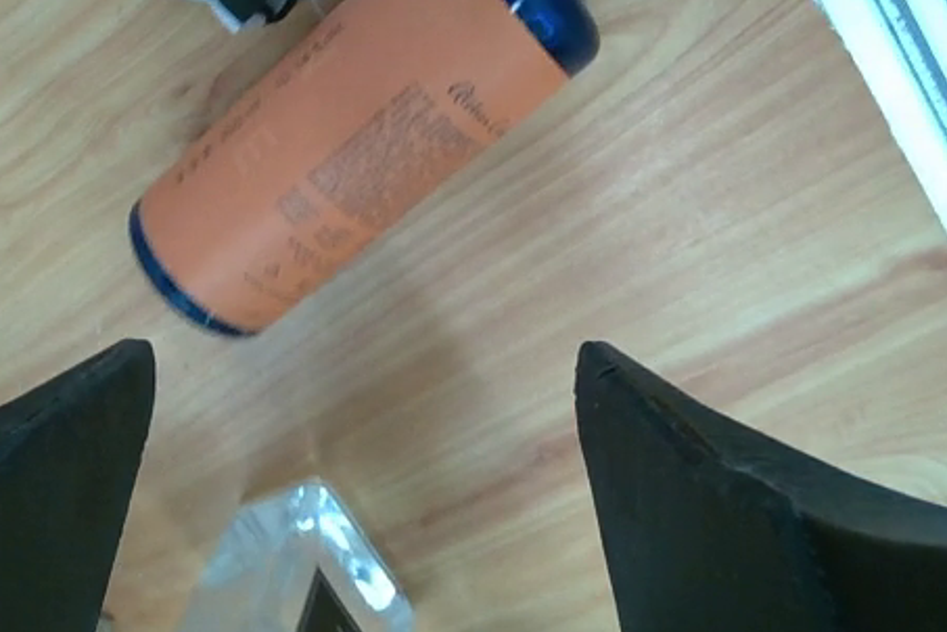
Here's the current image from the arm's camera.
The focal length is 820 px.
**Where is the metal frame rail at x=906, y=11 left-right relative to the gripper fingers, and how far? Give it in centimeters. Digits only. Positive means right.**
16.6

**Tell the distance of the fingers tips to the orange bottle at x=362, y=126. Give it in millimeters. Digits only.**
77

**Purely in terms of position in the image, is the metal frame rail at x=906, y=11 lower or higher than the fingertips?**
Higher

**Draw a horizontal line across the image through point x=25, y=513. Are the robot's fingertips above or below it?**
Above

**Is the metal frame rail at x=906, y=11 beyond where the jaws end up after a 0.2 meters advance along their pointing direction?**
No

